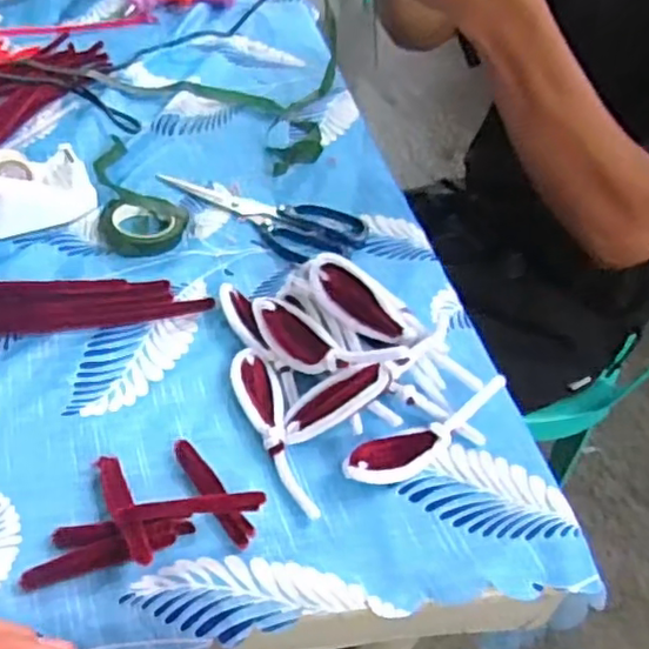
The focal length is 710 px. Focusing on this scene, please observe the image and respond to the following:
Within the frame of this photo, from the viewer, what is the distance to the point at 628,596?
1.190 m

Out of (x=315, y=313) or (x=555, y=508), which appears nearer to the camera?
(x=555, y=508)

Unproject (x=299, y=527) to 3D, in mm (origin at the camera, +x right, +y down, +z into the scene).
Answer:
(-14, 109, 375)

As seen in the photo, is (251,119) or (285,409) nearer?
(285,409)

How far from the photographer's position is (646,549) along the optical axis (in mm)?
1249

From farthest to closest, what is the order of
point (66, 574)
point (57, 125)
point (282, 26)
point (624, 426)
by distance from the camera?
point (624, 426)
point (282, 26)
point (57, 125)
point (66, 574)

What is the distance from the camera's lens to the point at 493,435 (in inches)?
18.08

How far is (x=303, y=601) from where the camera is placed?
13.35 inches

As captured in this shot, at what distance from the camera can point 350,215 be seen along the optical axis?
23.58 inches

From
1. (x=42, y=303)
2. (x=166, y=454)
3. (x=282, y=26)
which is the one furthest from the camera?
(x=282, y=26)

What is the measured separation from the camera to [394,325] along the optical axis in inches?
17.96

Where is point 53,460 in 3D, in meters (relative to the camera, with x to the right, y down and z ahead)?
(-0.153, 0.076, 0.379)

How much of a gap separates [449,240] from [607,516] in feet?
2.096

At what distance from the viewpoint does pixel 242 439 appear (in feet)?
1.352

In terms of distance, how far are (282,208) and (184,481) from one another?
285 mm

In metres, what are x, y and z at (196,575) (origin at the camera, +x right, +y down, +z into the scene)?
(-0.064, 0.126, 0.341)

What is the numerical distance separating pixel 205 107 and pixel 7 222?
25.8cm

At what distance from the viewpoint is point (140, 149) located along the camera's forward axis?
0.616 m

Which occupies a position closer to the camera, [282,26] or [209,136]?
[209,136]

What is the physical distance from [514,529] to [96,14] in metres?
0.743

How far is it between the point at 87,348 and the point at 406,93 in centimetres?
212.2

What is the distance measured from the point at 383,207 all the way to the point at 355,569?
0.342 metres

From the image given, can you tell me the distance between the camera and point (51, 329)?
1.499 ft
